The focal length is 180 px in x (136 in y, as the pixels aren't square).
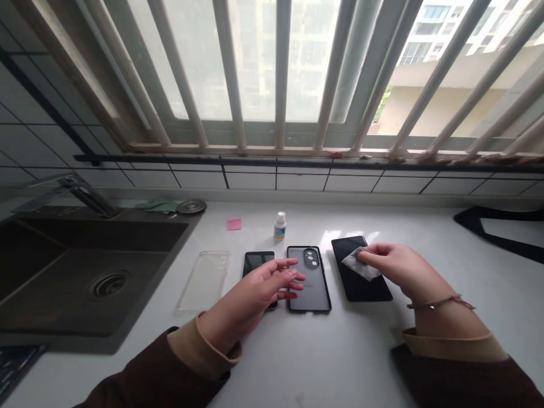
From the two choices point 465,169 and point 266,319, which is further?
point 465,169

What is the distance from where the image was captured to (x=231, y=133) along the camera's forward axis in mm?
460

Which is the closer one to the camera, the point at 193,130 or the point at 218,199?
the point at 193,130

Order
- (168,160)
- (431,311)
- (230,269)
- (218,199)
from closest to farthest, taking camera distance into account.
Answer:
(431,311), (230,269), (168,160), (218,199)

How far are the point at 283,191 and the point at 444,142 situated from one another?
43.9 centimetres

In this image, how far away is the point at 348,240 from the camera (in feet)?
1.32

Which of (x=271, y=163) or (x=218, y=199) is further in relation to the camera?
(x=218, y=199)

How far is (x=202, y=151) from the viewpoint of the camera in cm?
49.0

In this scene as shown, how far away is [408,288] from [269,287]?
7.99 inches

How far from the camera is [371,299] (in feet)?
1.00

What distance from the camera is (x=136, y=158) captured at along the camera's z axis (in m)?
0.51

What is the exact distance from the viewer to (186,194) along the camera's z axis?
0.61 meters

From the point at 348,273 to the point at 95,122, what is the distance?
2.325ft

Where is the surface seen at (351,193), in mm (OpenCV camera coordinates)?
(252, -46, 568)

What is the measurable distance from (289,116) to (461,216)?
2.127 feet

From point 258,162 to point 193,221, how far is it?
288mm

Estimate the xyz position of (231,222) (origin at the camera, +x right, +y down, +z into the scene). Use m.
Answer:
(-0.115, 0.071, 0.513)

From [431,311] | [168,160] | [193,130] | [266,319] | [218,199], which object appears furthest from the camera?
[218,199]

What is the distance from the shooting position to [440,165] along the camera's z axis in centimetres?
46.8

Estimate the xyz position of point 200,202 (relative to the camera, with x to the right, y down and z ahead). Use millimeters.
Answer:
(-227, -8, 583)

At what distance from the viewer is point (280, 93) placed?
0.37 meters

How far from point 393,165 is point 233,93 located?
17.85 inches

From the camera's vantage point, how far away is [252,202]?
23.04 inches
